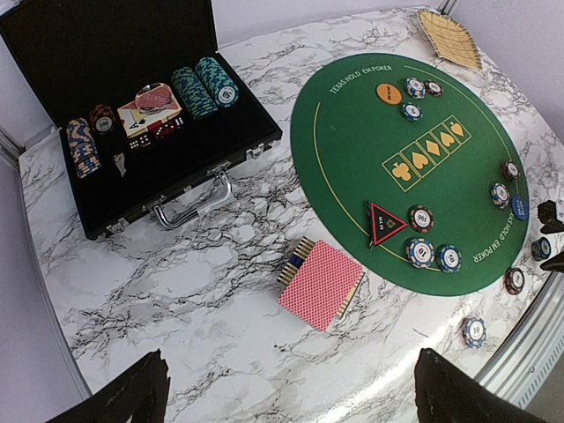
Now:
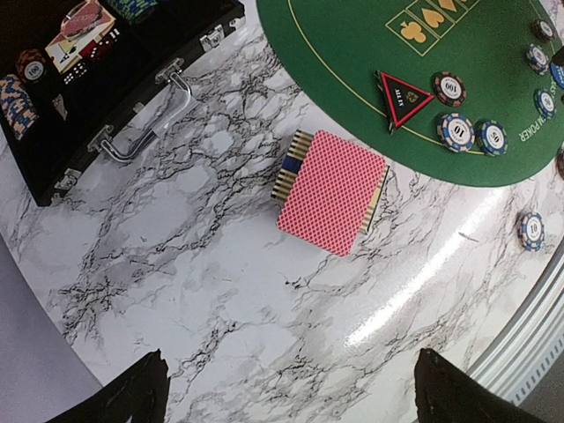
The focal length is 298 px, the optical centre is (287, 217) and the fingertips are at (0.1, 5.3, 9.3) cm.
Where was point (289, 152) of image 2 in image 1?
[295, 252]
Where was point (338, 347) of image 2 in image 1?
[306, 403]
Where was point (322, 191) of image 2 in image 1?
[315, 283]
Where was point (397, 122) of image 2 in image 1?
[376, 241]
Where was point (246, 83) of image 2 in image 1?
[272, 192]
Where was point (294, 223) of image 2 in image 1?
[291, 302]
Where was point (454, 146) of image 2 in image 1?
[416, 263]
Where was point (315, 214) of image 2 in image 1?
[306, 298]
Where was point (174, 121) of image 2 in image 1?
[213, 207]
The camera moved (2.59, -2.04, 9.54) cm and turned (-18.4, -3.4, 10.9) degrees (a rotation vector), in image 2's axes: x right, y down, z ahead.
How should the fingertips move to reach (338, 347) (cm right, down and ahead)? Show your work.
In image 1: (306, 403)
Lens distortion: too large to triangulate
Estimated depth ≈ 26.6 cm
Right of the camera ≈ 5.0 cm
Down from the camera ≈ 12.6 cm
From the fingertips = (right, down, depth) - fingertips = (5.0, 12.6, 26.6) - (0.1, 5.3, 9.3) = (4.9, 7.3, 17.3) cm
Would closing now pinch that exact spot? no
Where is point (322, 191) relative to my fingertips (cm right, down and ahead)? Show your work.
In image 1: (315, 283)
Lens distortion: small
Without the rotation = (315, 283) rotated by (18.4, 3.4, -10.9) degrees = (335, 179)
Shift in x = 335 - 322 = 13 px
Pixels from centre = 335 - 287 = 48 px
Depth = (focal length * move right - pixels from centre * move ahead) / shift = (298 * 2.59 - 48 * 9.54) / 13 = (771.82 - 457.92) / 13 = 313.9 / 13 = 24.1 cm
Right of the camera = (x - centre x) * depth / focal length = (322 - 287) * 24.1 / 298 = 2.8 cm
Down from the camera = (y - centre y) * depth / focal length = (191 - 217) * 24.1 / 298 = -2.1 cm
From the fingertips = (right, down, depth) - fingertips = (2.8, -2.1, 24.1) - (0.1, 5.3, 9.3) = (2.7, -7.4, 14.8) cm
Would closing now pinch that exact spot? no
